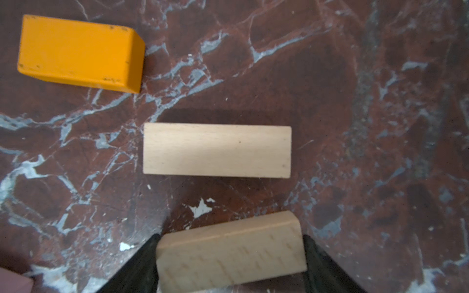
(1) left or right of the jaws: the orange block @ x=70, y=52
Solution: left
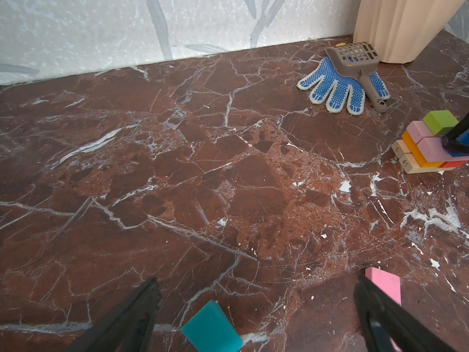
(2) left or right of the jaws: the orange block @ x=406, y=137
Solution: right
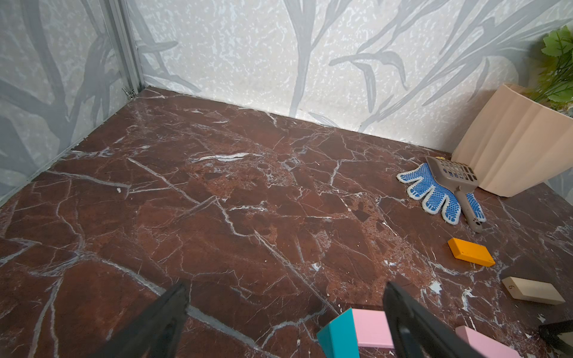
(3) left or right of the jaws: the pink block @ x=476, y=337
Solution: right
